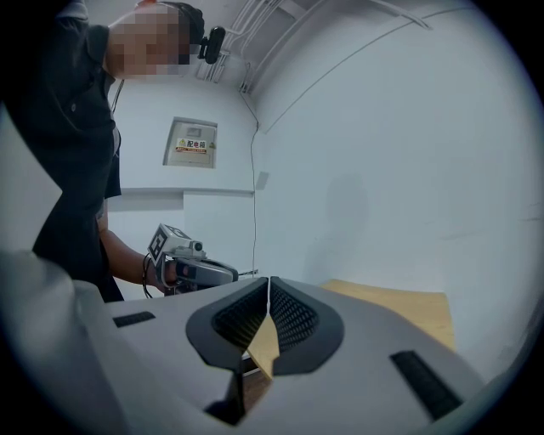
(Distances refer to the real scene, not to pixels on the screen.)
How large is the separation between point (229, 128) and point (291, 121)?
699 mm

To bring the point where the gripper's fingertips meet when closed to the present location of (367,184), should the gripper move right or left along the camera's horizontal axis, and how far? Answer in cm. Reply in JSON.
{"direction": "right", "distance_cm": 47.6}

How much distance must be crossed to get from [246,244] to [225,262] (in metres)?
0.264

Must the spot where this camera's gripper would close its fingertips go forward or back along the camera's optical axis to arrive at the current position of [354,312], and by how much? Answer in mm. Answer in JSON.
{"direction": "back", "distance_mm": 53}

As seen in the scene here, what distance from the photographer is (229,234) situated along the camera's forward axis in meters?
1.134

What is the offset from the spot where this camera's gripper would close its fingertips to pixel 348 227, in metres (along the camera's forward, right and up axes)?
(0.531, 0.415, -0.007)

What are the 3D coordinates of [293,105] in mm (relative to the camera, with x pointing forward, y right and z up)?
(905, 182, 957)

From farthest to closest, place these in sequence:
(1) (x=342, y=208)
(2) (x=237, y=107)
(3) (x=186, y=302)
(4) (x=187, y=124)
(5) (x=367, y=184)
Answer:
(2) (x=237, y=107) → (4) (x=187, y=124) → (1) (x=342, y=208) → (5) (x=367, y=184) → (3) (x=186, y=302)

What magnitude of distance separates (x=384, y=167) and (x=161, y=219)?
155.9 cm

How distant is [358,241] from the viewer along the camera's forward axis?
59.1cm

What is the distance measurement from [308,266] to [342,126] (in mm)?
930

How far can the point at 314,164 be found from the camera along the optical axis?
80.0 cm

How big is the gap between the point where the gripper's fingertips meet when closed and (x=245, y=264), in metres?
1.176

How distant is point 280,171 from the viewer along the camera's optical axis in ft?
3.566

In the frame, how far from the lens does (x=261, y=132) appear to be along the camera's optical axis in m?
1.317

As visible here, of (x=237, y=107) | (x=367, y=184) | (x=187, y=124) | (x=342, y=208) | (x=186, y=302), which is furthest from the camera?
(x=237, y=107)

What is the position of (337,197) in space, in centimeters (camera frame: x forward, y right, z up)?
(68.4, 37.2, 10.7)

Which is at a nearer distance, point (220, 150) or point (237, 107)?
point (220, 150)

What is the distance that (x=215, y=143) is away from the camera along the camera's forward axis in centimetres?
113.7

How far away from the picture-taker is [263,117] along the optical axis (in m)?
1.285

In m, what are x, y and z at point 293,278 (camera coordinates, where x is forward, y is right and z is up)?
(0.984, 0.172, -0.507)

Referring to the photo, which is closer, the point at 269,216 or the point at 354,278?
the point at 354,278

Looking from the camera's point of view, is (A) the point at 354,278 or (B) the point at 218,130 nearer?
(A) the point at 354,278

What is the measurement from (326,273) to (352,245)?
0.835ft

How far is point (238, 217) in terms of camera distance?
1198 millimetres

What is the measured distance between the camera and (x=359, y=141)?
549mm

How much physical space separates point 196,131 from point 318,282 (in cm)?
171.9
